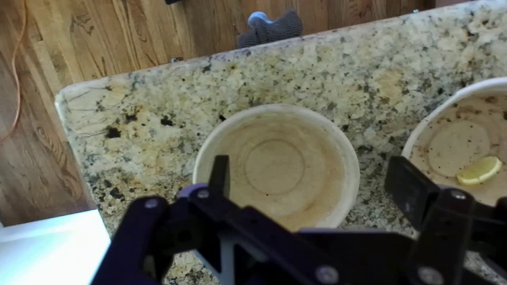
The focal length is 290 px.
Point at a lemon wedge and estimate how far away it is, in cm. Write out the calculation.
Location: (481, 170)
Edges: (475, 161), (484, 181)
Size in pixels = sqrt((484 - 475)^2 + (181 - 161)^2) = 22 px
True size: about 2.9 cm
Distance from the camera = focal length * true size / size in pixels = 290 * 2.9 / 22 = 38.2 cm
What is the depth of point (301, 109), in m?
0.331
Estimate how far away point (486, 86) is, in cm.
32.1
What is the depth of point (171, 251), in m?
0.114
